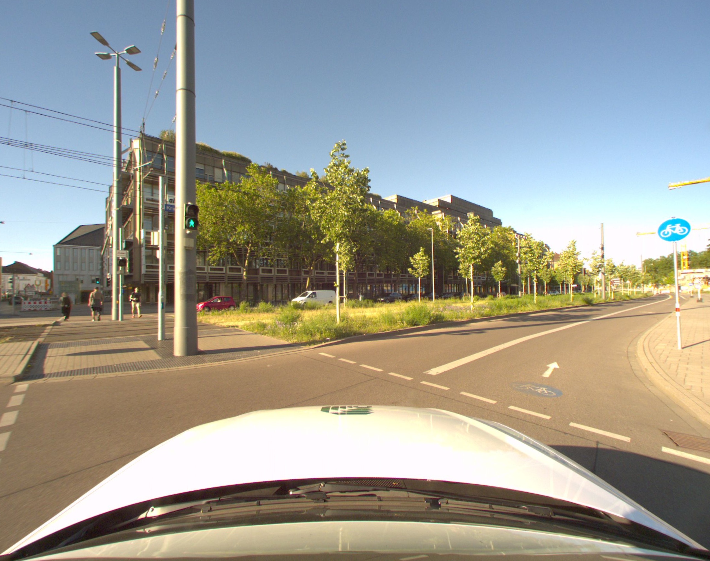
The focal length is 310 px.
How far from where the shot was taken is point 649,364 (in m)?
6.38

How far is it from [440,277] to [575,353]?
71.8 m

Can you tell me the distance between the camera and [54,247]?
6842cm

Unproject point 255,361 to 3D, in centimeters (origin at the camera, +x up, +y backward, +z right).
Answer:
(-163, -628, -205)

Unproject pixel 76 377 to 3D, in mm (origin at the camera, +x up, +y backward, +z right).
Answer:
(-1550, -4871, -4545)

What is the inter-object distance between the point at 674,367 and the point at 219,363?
8690mm

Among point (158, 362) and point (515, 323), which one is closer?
point (158, 362)

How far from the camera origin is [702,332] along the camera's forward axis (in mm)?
10705

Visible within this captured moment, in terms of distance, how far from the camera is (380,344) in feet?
27.7

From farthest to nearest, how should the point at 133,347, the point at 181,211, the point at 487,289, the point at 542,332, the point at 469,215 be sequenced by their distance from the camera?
the point at 487,289 → the point at 469,215 → the point at 542,332 → the point at 133,347 → the point at 181,211

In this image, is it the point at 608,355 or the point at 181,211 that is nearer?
the point at 181,211

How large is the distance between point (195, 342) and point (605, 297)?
4954cm

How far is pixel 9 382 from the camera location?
4.58m

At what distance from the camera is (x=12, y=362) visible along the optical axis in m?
5.44

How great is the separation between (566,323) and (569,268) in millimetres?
20530

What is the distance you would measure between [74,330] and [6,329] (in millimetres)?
3033

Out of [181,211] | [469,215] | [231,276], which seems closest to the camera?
[181,211]

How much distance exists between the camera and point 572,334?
11.0m

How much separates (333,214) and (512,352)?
22.0 feet

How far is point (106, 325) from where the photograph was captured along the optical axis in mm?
12436

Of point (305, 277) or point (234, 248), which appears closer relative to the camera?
point (234, 248)

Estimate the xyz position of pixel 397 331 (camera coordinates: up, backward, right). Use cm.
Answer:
(-170, -1054, 140)

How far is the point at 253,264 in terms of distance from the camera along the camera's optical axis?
4694cm
